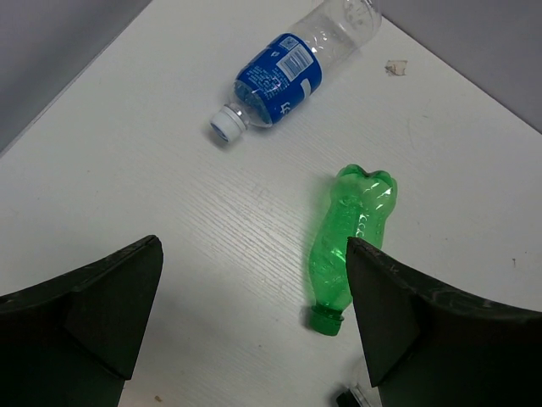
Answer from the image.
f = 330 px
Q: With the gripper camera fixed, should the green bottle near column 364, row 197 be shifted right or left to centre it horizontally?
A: left
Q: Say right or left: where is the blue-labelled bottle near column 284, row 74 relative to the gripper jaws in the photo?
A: right
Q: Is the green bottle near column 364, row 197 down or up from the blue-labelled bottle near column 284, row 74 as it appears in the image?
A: down
